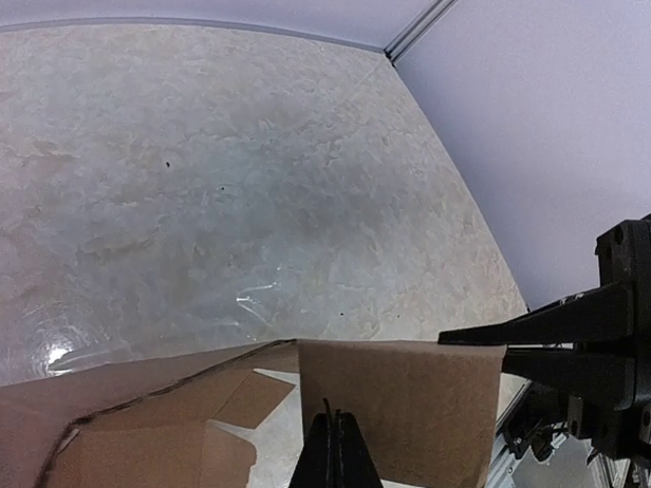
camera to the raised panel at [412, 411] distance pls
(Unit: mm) roughly 90 millimetres
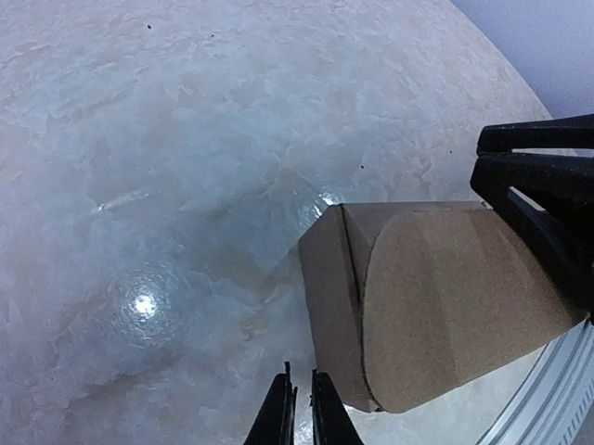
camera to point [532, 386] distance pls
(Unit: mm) roughly 221 millimetres
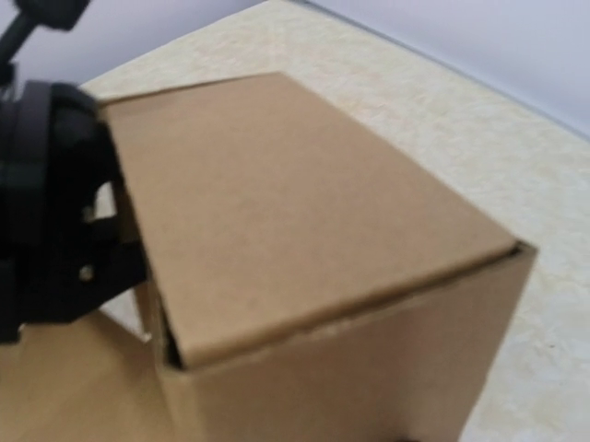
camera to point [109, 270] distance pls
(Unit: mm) roughly 143 millimetres
